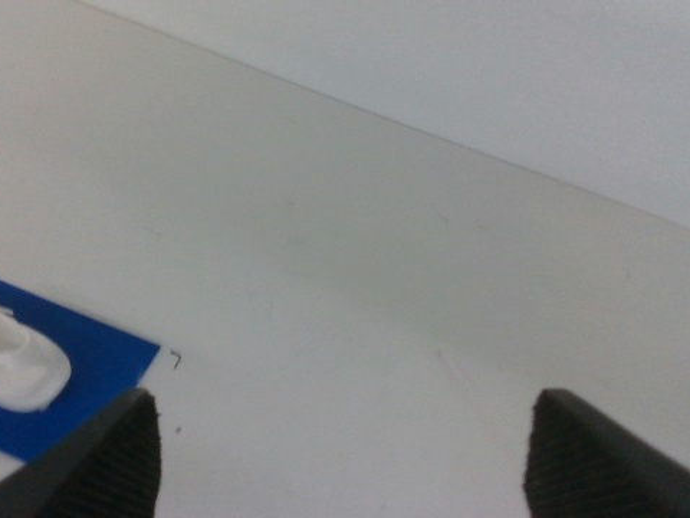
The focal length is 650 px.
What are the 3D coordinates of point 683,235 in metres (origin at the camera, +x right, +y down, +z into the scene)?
(0.291, -0.020, 0.579)

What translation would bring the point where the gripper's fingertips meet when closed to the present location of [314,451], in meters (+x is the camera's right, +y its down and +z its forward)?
(-0.020, 0.089, 0.291)

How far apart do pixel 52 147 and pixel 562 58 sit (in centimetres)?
41.4

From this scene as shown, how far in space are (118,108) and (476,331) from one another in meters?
0.349

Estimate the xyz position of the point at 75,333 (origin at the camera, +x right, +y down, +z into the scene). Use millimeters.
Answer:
(-179, 49, 426)

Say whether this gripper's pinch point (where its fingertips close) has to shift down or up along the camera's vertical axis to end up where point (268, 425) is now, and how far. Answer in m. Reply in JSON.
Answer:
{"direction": "down", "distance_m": 0.075}

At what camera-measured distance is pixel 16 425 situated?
1.245 ft

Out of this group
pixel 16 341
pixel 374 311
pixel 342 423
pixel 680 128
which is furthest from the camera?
pixel 680 128

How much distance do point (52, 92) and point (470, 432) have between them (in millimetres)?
437

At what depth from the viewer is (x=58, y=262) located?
0.456 metres

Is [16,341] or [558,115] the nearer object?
[16,341]

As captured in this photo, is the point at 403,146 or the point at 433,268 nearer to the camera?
the point at 433,268

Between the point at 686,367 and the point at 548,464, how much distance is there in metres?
0.443

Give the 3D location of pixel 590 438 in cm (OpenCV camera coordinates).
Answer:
(3.5, 2.6, 9.7)

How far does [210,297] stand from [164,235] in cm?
6.5

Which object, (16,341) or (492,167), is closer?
(16,341)

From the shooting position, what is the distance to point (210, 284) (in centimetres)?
46.8

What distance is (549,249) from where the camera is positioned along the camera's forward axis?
546 millimetres

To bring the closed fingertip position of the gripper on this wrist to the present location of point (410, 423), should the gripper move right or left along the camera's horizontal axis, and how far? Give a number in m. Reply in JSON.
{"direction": "right", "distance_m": 0.042}

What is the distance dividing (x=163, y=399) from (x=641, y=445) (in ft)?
1.178

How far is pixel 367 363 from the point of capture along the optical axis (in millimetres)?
453

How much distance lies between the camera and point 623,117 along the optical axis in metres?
0.549

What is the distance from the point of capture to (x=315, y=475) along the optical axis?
1.315 feet

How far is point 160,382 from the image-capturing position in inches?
16.47

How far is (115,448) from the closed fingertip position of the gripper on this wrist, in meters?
0.043

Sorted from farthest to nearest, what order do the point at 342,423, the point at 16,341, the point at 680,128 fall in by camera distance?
the point at 680,128 > the point at 342,423 > the point at 16,341

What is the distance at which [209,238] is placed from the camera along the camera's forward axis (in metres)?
0.492
